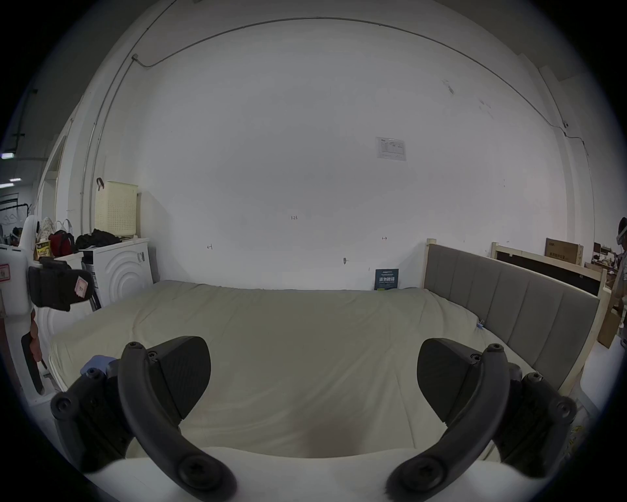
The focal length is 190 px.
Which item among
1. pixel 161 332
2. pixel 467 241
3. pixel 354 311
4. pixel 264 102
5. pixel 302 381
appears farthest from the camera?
pixel 467 241

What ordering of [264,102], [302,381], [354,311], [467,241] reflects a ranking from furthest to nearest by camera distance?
[467,241] > [264,102] > [354,311] > [302,381]

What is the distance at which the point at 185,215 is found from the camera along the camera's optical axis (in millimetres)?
1198

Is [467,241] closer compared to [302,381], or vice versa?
[302,381]

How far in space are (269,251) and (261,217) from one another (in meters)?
0.237

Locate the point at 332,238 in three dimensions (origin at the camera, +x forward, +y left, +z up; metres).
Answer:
(1.203, -0.126, 0.082)

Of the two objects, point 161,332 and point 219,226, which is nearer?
point 161,332

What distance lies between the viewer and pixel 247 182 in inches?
45.61

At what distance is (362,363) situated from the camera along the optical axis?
50.1 cm

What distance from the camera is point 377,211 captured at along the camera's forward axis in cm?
116.9

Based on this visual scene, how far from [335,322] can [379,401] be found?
0.422 m

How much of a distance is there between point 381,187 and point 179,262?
163.2 cm

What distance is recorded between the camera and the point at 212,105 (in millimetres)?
1057

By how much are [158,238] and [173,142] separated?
0.839 meters

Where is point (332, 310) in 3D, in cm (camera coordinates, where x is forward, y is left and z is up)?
(88.2, -9.3, -29.1)

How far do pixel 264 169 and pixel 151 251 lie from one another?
1264 mm

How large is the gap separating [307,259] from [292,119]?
0.994 metres

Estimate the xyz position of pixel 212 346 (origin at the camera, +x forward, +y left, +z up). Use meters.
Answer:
(0.546, 0.362, -0.341)

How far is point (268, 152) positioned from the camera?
1.125 metres

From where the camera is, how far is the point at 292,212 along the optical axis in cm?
118.2

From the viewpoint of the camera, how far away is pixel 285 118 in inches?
42.66

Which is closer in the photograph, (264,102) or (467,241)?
(264,102)

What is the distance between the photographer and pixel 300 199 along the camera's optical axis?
1170 mm
